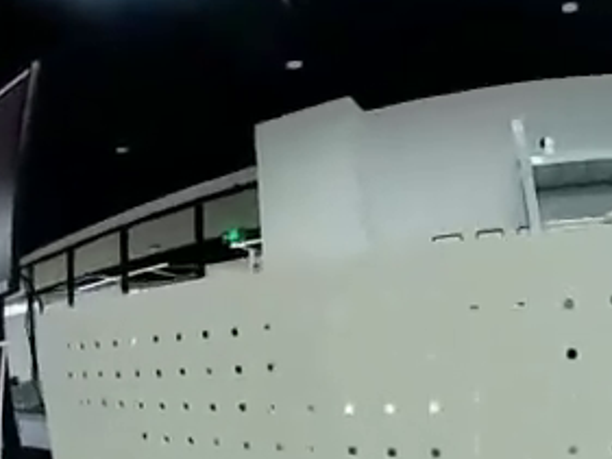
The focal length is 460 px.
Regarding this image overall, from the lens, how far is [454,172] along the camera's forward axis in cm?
275.6

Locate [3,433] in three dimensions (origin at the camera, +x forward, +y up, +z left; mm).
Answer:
(615, -321, 533)

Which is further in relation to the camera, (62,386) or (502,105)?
(502,105)

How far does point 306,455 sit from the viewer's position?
26.0 centimetres

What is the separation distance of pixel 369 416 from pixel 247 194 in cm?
369.4

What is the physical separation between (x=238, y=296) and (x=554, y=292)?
195 millimetres

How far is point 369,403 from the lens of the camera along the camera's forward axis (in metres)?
0.248

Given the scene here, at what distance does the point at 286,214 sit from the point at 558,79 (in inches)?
78.65

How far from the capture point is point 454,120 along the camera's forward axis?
9.247 ft

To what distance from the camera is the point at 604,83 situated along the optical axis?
2.376 metres

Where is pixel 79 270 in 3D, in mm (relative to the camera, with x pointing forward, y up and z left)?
(4792, -363, 2566)

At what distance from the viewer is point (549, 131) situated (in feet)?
8.220

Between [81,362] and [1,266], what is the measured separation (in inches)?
10.74

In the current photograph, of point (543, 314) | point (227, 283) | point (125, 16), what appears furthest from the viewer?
point (125, 16)

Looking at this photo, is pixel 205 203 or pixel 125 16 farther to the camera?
pixel 205 203

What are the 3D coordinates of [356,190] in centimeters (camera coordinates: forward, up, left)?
(282.0, 24.5, -30.4)

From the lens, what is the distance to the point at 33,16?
199.1 centimetres

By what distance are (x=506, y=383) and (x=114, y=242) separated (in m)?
4.835

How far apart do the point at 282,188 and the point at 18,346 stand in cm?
380.9

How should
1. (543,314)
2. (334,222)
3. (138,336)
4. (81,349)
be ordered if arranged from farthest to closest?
(334,222) → (81,349) → (138,336) → (543,314)

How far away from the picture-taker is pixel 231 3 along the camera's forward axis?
88.95 inches

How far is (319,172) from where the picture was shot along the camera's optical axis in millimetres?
2947

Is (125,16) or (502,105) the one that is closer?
(125,16)
